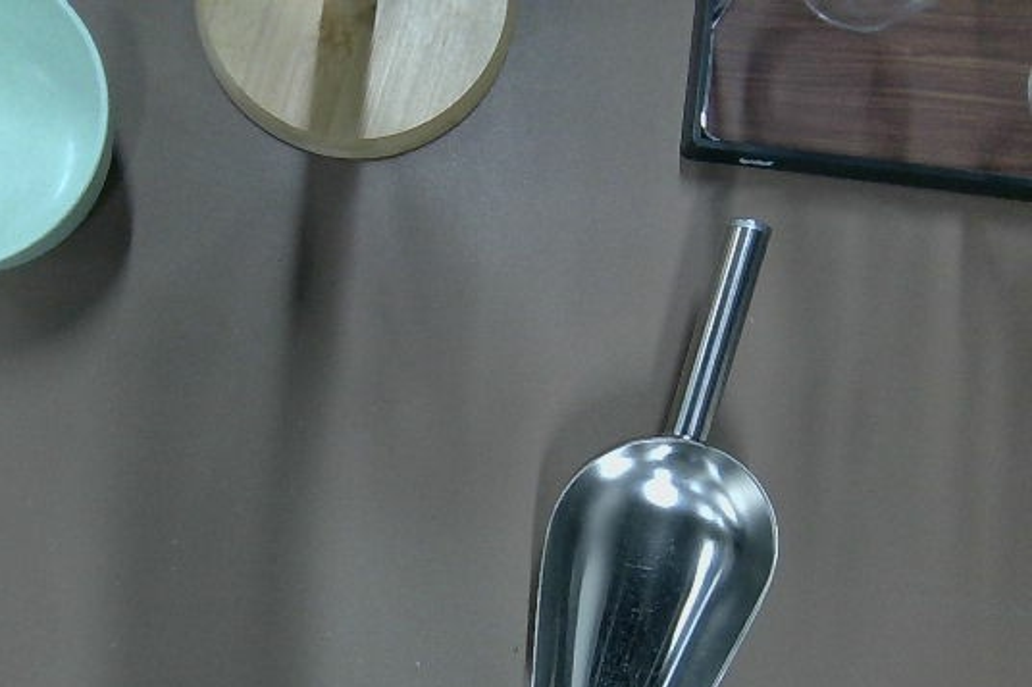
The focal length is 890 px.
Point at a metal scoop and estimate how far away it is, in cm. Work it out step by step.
Pixel: (657, 562)
Opposite edges: (607, 453), (776, 538)
Span in the image = sqrt((776 - 607)^2 + (538 - 453)^2) = 189 px
Physical span ≈ 7.9 cm
Distance = focal length * physical span / span in the image = 890 * 7.9 / 189 = 37.2 cm
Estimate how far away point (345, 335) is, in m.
0.416
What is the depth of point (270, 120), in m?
0.412
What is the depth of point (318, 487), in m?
0.413
